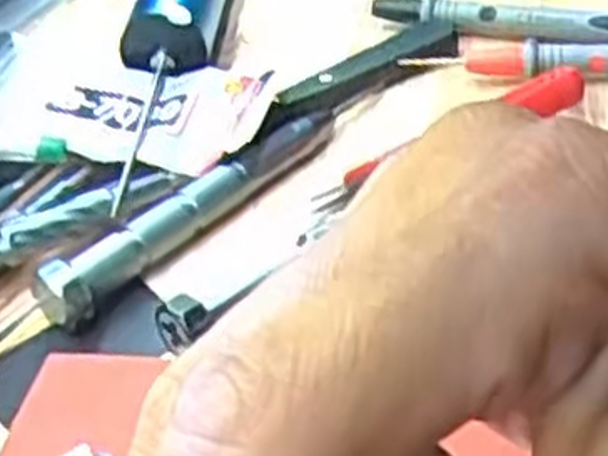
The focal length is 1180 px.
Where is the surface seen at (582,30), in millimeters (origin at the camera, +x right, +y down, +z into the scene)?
(94, -66, 389)

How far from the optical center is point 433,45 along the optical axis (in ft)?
1.266

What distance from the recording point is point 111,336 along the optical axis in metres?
0.317

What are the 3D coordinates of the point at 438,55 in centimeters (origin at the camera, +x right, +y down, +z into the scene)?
(4.4, -5.7, 38.5)

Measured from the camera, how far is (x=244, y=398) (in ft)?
0.389

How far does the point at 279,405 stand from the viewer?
0.387 ft

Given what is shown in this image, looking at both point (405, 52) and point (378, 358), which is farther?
point (405, 52)

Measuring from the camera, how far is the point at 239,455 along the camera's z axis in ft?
0.384

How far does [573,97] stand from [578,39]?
40 millimetres

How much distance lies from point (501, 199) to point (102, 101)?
0.269m

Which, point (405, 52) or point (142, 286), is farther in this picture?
point (405, 52)

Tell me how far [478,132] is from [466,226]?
0.026 m

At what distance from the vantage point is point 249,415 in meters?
0.118

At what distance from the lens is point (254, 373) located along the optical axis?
0.120 m

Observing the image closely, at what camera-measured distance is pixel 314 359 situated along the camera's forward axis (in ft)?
0.393

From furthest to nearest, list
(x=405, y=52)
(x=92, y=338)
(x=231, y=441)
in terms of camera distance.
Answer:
(x=405, y=52), (x=92, y=338), (x=231, y=441)

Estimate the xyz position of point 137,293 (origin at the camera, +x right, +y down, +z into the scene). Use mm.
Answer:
(-45, 17, 326)

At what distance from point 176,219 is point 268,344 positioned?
8.21 inches

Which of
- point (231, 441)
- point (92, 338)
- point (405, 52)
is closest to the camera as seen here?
point (231, 441)

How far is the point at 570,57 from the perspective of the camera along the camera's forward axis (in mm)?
374

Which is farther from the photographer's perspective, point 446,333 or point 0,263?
point 0,263

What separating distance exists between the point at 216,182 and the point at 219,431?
0.224 meters

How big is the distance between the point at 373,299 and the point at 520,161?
0.076 feet
